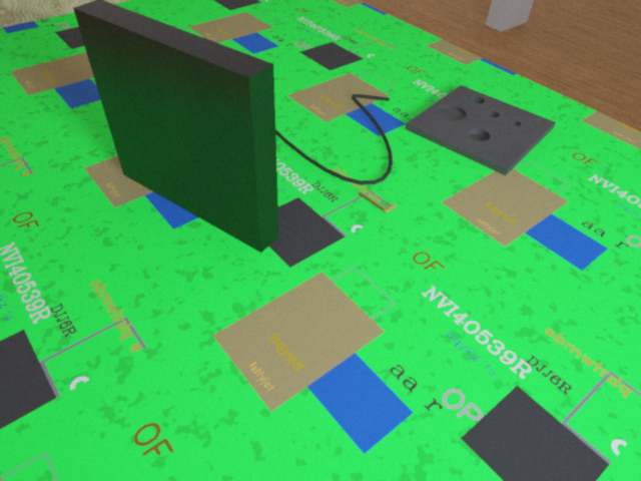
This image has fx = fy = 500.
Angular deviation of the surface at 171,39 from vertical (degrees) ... 90
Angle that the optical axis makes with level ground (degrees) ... 45
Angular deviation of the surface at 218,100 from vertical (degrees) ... 0
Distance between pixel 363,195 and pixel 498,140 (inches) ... 7.1
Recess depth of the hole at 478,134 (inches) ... 0.3
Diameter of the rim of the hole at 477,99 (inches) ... 0.7
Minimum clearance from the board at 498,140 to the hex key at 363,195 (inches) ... 4.7
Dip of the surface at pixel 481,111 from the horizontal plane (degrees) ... 1
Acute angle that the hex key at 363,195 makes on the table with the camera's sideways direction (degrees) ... 47
